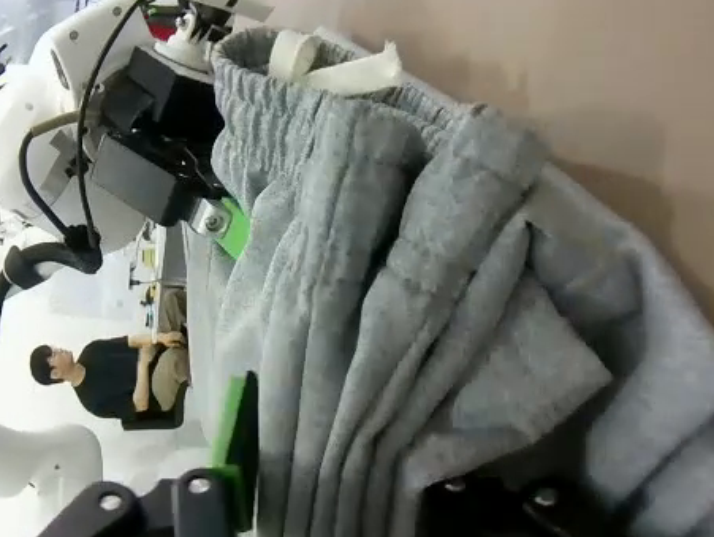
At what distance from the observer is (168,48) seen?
1.073 feet

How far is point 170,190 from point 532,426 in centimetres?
22.1

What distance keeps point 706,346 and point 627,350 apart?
16 mm

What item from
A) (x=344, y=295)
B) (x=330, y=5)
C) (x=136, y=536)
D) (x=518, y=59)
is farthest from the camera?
(x=330, y=5)

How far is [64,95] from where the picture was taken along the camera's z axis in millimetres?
334

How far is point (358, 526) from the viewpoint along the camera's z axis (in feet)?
0.353

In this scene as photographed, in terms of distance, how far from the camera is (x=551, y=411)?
3.81 inches

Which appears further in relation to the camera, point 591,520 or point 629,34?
point 629,34

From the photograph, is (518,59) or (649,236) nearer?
(649,236)

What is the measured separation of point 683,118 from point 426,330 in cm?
7.6

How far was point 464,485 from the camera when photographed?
0.103 meters

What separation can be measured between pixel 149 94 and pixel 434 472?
0.298m

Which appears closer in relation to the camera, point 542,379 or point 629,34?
point 542,379

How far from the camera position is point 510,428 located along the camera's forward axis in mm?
99

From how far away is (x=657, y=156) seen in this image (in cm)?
11.8

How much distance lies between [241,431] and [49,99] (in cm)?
33.1

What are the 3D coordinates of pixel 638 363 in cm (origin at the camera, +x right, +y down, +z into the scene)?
(5.3, 1.8, 9.8)

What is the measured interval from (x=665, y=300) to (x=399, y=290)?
2.02 inches

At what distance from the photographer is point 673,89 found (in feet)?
0.369

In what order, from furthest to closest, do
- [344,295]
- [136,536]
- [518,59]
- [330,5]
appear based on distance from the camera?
[330,5], [518,59], [344,295], [136,536]

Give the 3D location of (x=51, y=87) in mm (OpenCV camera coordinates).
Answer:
(-208, -123, 339)

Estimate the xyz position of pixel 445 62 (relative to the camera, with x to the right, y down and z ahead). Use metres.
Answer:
(0.035, -0.079, 0.209)

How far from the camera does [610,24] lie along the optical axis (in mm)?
130
